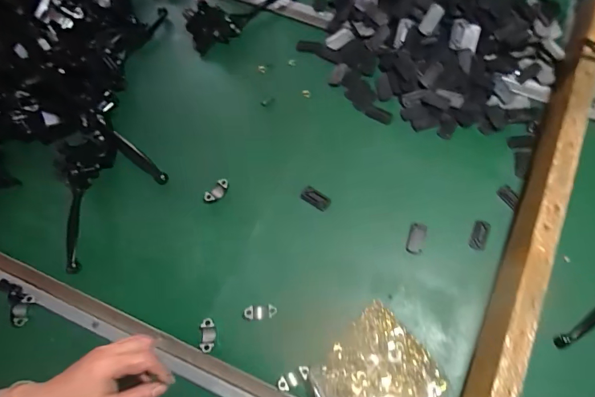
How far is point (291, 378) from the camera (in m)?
0.479
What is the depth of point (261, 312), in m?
0.514
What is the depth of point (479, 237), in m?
0.558
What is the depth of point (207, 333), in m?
0.501
